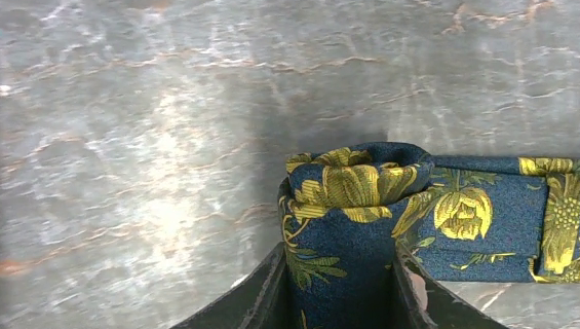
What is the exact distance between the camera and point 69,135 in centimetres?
16.9

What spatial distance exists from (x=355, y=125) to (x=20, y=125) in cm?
11.9

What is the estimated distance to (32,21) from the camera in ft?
0.535

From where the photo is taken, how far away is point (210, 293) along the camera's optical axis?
181 mm

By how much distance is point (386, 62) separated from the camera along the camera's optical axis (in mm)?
170

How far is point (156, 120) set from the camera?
0.557 feet

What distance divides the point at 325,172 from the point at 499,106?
0.340ft

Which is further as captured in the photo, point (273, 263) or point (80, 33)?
point (80, 33)

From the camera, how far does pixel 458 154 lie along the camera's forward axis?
17.7 centimetres

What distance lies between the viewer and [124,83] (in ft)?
0.549

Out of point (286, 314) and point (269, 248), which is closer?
point (286, 314)

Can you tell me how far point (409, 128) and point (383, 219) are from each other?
7.5cm

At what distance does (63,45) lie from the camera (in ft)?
0.540

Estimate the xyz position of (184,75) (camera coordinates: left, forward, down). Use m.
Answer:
(0.037, 0.168, -0.032)

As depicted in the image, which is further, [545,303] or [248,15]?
[545,303]

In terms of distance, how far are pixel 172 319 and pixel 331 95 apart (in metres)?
0.109

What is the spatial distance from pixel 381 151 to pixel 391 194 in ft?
0.114

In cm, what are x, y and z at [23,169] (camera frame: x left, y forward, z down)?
(9.4, 17.0, 0.2)

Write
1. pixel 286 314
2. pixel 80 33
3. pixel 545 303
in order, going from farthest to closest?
pixel 545 303, pixel 80 33, pixel 286 314

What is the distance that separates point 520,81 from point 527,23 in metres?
0.023

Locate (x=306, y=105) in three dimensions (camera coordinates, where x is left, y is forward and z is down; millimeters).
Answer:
(-7, 171, -22)

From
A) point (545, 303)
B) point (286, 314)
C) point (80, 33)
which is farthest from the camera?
point (545, 303)

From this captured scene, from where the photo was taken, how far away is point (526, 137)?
0.582 feet
